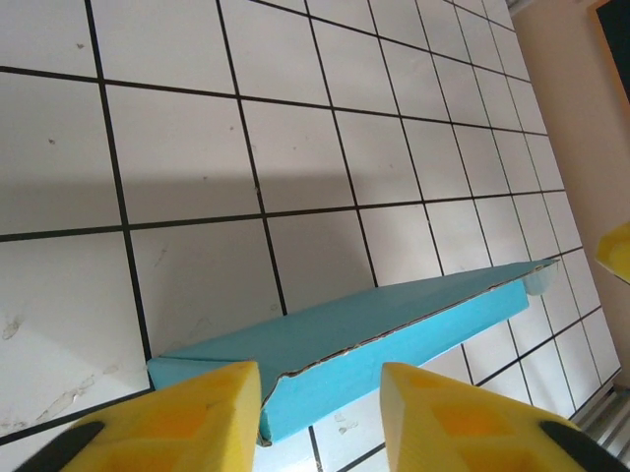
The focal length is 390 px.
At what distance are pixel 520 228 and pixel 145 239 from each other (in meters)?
0.487

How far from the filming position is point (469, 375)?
1.306 ft

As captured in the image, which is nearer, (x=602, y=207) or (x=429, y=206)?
(x=429, y=206)

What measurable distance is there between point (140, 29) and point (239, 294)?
8.05 inches

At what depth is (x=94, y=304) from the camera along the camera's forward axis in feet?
0.730

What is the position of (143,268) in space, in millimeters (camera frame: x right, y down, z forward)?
(-106, 19, 242)

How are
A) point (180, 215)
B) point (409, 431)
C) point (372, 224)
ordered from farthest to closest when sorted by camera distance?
point (372, 224), point (180, 215), point (409, 431)

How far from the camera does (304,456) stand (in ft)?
0.899

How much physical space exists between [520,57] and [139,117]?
685mm

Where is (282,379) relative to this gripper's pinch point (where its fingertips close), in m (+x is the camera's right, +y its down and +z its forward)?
(-0.012, 0.013, 0.037)

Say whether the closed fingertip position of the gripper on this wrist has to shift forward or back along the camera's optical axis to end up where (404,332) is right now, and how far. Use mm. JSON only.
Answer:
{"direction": "forward", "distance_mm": 78}

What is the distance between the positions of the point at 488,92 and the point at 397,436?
0.614 meters

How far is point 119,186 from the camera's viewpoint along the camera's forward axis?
245 millimetres

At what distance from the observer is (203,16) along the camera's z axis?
31.2cm

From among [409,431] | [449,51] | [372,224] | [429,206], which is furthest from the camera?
[449,51]

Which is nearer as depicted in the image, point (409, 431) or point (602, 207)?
point (409, 431)

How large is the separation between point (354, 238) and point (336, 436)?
162 millimetres

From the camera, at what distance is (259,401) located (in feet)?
0.299

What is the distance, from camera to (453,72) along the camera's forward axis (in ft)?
1.734

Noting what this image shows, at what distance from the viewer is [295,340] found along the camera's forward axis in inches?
7.26

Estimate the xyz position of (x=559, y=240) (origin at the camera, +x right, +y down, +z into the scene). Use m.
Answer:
(0.383, 0.003, 0.599)

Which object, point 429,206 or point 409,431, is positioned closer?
point 409,431

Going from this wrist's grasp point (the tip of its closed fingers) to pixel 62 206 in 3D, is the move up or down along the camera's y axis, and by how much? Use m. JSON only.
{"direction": "up", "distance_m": 0.053}

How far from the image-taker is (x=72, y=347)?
21.1cm

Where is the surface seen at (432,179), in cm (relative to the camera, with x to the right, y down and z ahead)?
(13.5, -6.7, 44.1)

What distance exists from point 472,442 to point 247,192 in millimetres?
260

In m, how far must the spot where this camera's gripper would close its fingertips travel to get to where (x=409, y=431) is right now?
0.031
